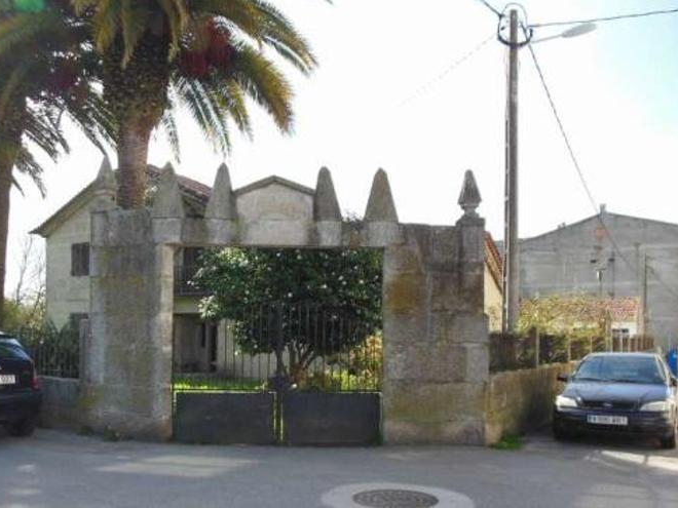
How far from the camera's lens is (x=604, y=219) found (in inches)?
2356

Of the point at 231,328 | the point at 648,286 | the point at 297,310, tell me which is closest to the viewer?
the point at 297,310

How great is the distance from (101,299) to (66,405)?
71.4 inches

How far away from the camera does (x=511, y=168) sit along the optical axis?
13928 millimetres

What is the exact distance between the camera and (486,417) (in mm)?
10731

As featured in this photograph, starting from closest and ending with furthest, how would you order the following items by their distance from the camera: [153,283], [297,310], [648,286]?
1. [153,283]
2. [297,310]
3. [648,286]

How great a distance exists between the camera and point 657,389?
39.3 ft

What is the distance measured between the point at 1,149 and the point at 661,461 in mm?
11807

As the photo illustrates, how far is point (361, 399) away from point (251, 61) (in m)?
5.99

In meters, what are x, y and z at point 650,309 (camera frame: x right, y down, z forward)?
(23.30, 4.15, 60.11)

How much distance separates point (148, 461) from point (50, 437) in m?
2.46

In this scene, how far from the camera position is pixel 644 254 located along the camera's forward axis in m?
59.1

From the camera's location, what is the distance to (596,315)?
26.1 m

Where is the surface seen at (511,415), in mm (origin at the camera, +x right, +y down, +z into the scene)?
(2592, 2433, 12036)

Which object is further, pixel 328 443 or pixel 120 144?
pixel 120 144

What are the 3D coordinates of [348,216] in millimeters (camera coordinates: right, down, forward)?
(185, -726, 15143)

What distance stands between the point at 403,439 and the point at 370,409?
1.89 feet

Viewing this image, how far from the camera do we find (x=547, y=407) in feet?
48.2

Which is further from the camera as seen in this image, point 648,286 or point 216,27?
point 648,286

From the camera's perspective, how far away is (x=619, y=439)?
1251cm

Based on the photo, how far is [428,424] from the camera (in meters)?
10.5

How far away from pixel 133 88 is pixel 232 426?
5.41 m
